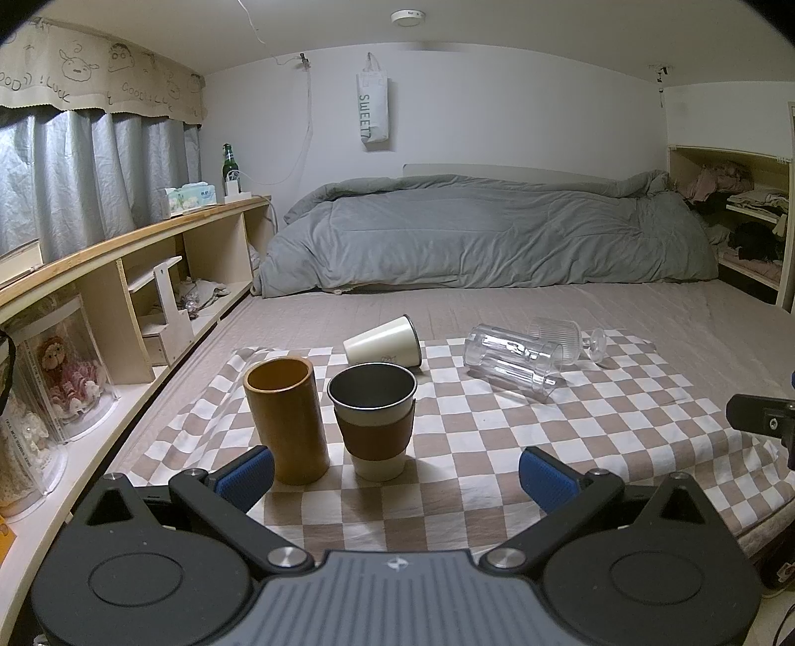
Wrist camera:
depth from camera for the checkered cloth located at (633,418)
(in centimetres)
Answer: Its depth is about 43.1 centimetres.
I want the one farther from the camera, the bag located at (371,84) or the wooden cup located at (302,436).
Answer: The bag is the more distant one.
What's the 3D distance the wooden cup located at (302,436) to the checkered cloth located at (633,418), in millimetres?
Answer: Approximately 425 millimetres.
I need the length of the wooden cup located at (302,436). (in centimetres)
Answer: That's around 13.6 centimetres.
